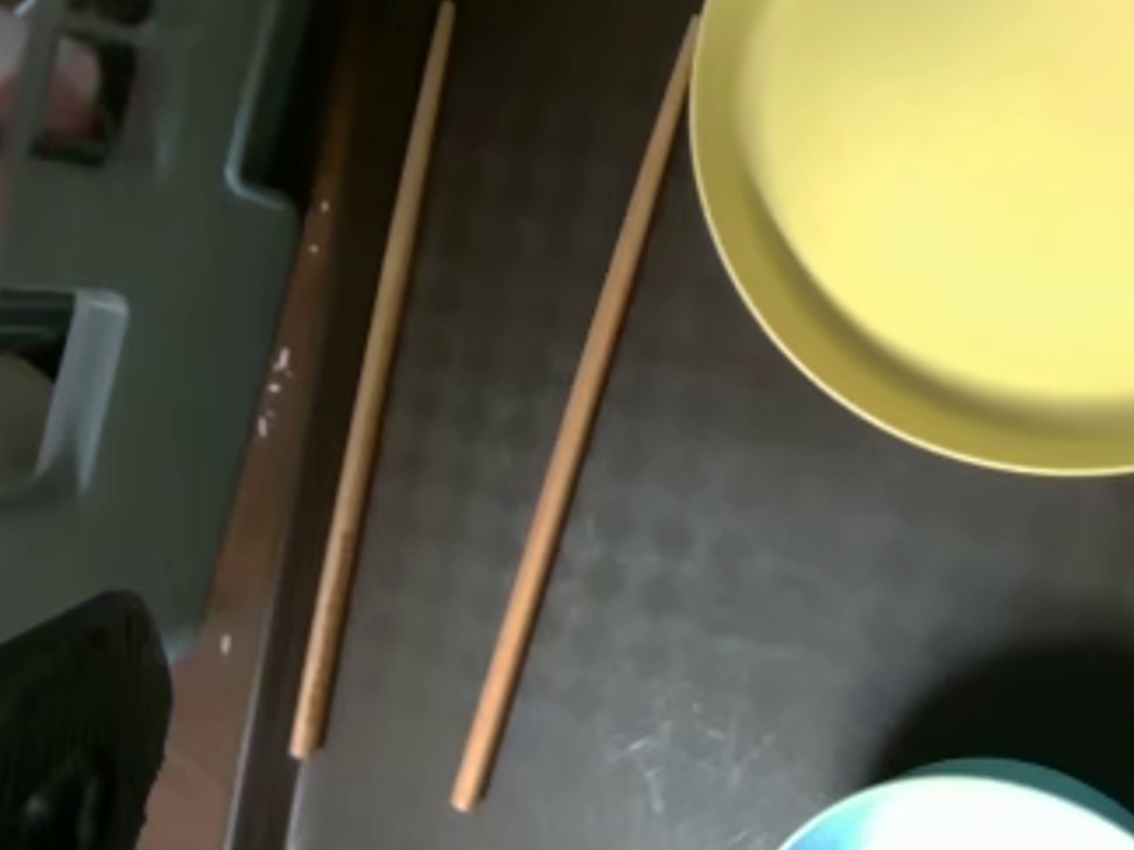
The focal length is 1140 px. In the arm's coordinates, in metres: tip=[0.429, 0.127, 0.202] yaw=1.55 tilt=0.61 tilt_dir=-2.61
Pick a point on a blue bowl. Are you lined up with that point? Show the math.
Blue bowl: pixel (981, 834)
Spot straight below the gripper: (998, 484)
Gap right in the image ≈ -0.003 m
Gap up in the image ≈ -0.083 m
Image right, in the arm's axes = (cos(yaw), sin(yaw)) = (cos(1.55), sin(1.55)) = (0.021, 1.000)
Image up, in the arm's axes = (-sin(yaw), cos(yaw)) = (-1.000, 0.021)
Move = gap right × image right + gap up × image up = -0.003 × (0.021, 1.000) + (-0.083) × (-1.000, 0.021) = (0.083, -0.005) m
Goal = tip + move = (0.429, 0.127) + (0.083, -0.005) = (0.512, 0.122) m
Length of the move = √(0.083² + (-0.005)²) = 0.083 m
Lined up (within 0.02 m)? 0.083 ≥ 0.02, so no
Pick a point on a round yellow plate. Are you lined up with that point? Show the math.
Round yellow plate: pixel (1097, 96)
Spot straight below the gripper: (998, 484)
Gap right in the image ≈ 0.026 m
Gap up in the image ≈ 0.097 m
Image right, in the arm's axes = (cos(yaw), sin(yaw)) = (cos(1.55), sin(1.55)) = (0.021, 1.000)
Image up, in the arm's axes = (-sin(yaw), cos(yaw)) = (-1.000, 0.021)
Move = gap right × image right + gap up × image up = 0.026 × (0.021, 1.000) + 0.097 × (-1.000, 0.021) = (-0.096, 0.028) m
Goal = tip + move = (0.429, 0.127) + (-0.096, 0.028) = (0.333, 0.155) m
Length of the move = √((-0.096)² + 0.028²) = 0.100 m
Lined up (within 0.02 m)? 0.100 ≥ 0.02, so no
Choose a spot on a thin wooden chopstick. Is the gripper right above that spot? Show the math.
Thin wooden chopstick: pixel (607, 320)
Spot straight below the gripper: (998, 484)
Gap right in the image ≈ -0.109 m
Gap up in the image ≈ 0.043 m
Image right, in the arm's axes = (cos(yaw), sin(yaw)) = (cos(1.55), sin(1.55)) = (0.021, 1.000)
Image up, in the arm's axes = (-sin(yaw), cos(yaw)) = (-1.000, 0.021)
Move = gap right × image right + gap up × image up = -0.109 × (0.021, 1.000) + 0.043 × (-1.000, 0.021) = (-0.045, -0.108) m
Goal = tip + move = (0.429, 0.127) + (-0.045, -0.108) = (0.384, 0.019) m
Length of the move = √((-0.045)² + (-0.108)²) = 0.117 m
Lined up (within 0.02 m)? 0.117 ≥ 0.02, so no
